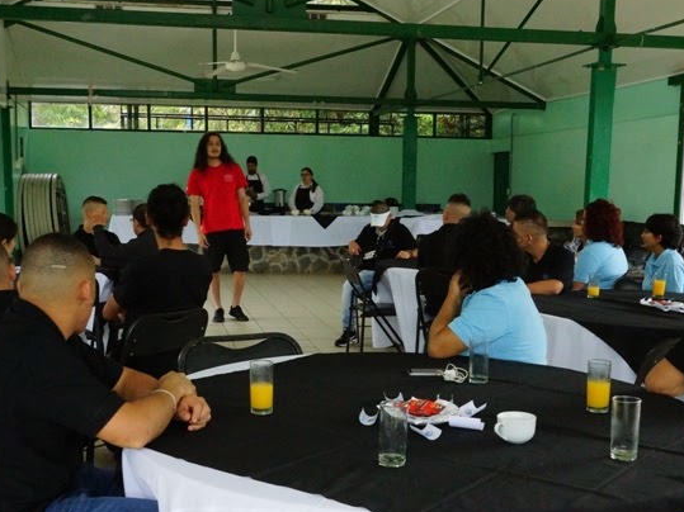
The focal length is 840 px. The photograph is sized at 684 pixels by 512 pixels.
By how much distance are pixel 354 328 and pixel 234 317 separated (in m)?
1.53

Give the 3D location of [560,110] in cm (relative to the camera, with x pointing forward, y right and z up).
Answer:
(1472, 376, 249)

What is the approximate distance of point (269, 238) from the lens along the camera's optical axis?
12124 millimetres

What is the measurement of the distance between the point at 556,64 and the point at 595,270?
8.84 metres

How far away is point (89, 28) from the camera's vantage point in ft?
45.2

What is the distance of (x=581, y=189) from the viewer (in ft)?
45.9

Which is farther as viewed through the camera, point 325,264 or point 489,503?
point 325,264

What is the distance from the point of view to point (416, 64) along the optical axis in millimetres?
15607

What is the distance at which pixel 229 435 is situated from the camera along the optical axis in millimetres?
2093

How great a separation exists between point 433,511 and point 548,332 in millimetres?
2942

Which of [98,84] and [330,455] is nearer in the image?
[330,455]

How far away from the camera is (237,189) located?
26.5 feet

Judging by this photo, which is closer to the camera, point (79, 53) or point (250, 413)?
point (250, 413)

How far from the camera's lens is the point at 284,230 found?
1214 centimetres

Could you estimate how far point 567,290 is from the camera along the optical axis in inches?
204

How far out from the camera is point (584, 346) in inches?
165

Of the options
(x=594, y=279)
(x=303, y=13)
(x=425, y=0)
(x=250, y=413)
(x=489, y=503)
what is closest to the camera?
(x=489, y=503)

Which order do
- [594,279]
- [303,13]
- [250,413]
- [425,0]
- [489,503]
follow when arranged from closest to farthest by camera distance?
[489,503], [250,413], [594,279], [303,13], [425,0]

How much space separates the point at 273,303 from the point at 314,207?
3.71 metres

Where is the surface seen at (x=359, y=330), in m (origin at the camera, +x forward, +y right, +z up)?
(7.07, 0.15, -0.63)

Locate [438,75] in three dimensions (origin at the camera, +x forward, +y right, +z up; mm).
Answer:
(15925, 1791, 3349)

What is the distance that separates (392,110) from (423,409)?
14726mm

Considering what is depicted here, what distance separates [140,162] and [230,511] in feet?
48.2
